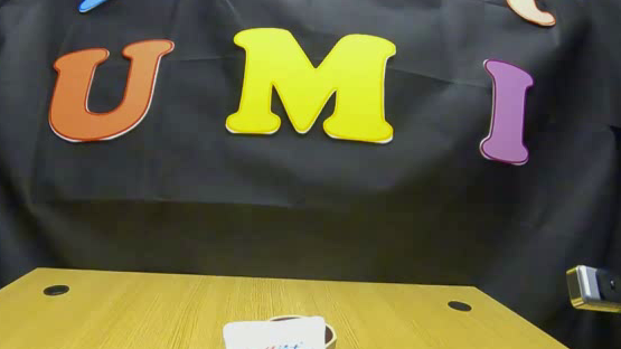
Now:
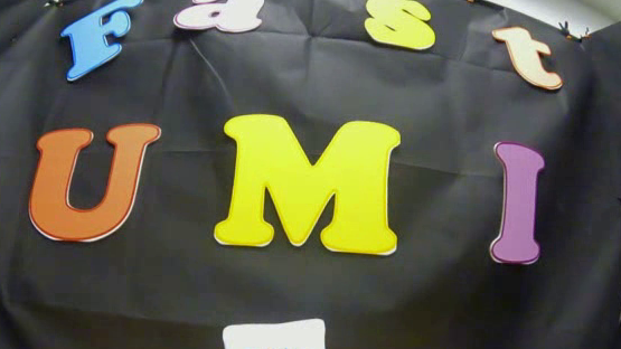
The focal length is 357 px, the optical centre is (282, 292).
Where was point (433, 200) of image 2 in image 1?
[427, 102]
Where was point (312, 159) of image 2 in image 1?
[315, 63]
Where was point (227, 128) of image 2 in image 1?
[237, 39]
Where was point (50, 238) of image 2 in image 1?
[70, 141]
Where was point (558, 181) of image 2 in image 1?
[549, 101]
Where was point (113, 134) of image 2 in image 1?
[129, 50]
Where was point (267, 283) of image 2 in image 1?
[275, 165]
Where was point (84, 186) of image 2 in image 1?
[102, 94]
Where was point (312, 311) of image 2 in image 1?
[315, 191]
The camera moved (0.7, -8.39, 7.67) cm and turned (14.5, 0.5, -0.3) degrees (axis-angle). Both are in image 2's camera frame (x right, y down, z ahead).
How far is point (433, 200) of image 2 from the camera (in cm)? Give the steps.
Match in image 1: (427, 102)
Lens distortion: too large to triangulate
Depth by eye: about 64.6 cm
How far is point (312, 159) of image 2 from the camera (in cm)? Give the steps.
Match in image 1: (315, 63)
Lens distortion: too large to triangulate
Depth by eye: about 63.1 cm
